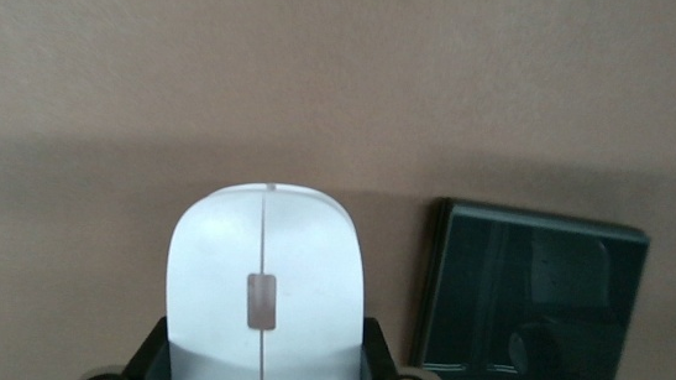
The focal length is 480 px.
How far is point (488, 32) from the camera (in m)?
0.17
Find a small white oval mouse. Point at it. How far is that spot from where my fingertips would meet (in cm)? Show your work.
Where the fingertips would meet: pixel (268, 358), depth ≈ 16.4 cm
Small white oval mouse: pixel (265, 267), depth ≈ 13.1 cm
Ahead = object depth - fingertip depth = 13.1 - 16.4 = -3.3 cm
Right of the fingertips ≈ 0.1 cm
Down from the fingertips ≈ -3.8 cm
Straight-line distance = √(ahead² + right² + down²) = √((-3.3)² + 0.1² + (-3.8)²) = 5.0 cm
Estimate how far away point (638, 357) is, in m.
0.18
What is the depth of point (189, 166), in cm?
18.4
